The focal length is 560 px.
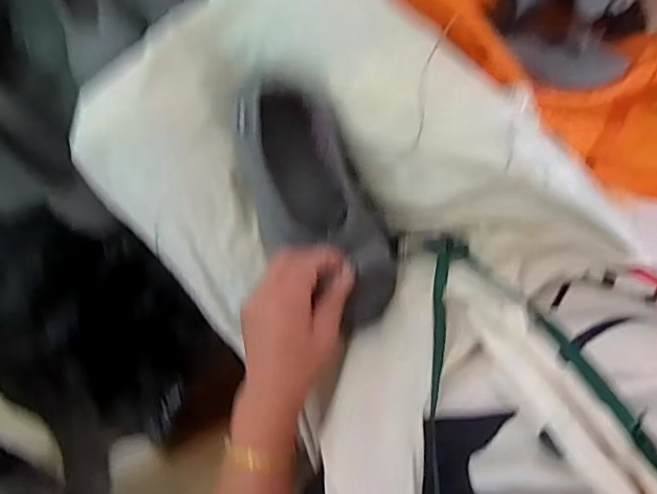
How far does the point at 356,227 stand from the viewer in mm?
471

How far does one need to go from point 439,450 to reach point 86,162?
414mm

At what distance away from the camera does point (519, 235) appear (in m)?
0.436

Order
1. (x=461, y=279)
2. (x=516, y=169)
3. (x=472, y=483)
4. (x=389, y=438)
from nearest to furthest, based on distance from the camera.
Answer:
(x=472, y=483) → (x=389, y=438) → (x=461, y=279) → (x=516, y=169)

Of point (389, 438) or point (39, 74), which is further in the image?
point (39, 74)

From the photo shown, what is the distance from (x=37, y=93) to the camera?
774mm

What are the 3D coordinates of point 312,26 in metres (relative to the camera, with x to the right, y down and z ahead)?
(-0.013, -0.180, 0.455)

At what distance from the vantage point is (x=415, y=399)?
322mm

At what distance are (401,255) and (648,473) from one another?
1.001ft

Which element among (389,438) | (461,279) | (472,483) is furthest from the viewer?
(461,279)

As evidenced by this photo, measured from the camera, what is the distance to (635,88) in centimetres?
75.1

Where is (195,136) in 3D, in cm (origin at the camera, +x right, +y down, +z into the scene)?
(-11.8, -9.8, 49.4)

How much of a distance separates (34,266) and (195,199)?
16.45 inches

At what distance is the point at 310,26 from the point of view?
45.5 cm

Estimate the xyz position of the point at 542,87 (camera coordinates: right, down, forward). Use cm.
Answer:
(28.4, -21.2, 73.7)

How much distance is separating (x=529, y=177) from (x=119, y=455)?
27.69 inches

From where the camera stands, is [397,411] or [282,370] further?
[282,370]

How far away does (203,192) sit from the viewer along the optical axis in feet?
1.589

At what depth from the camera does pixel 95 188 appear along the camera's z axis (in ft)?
1.776

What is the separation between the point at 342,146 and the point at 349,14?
4.18 inches

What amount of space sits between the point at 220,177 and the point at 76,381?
0.461 m

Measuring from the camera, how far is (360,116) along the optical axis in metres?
0.471

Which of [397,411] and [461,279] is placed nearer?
[397,411]
